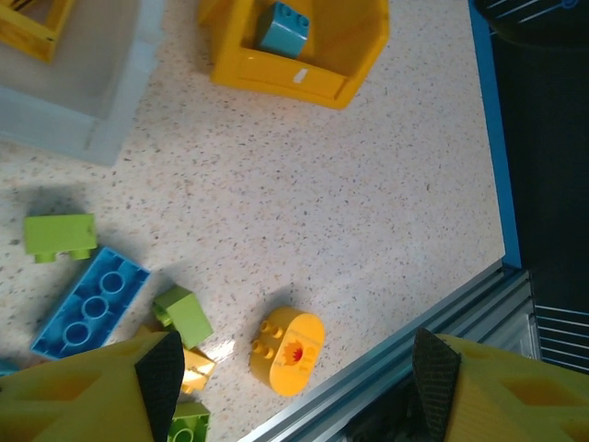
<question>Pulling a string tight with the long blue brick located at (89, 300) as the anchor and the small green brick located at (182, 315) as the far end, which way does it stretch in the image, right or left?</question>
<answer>right</answer>
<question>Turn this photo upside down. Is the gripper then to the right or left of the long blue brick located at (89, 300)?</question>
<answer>left</answer>
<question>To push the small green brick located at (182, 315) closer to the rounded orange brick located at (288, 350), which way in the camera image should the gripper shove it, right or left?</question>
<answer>right</answer>
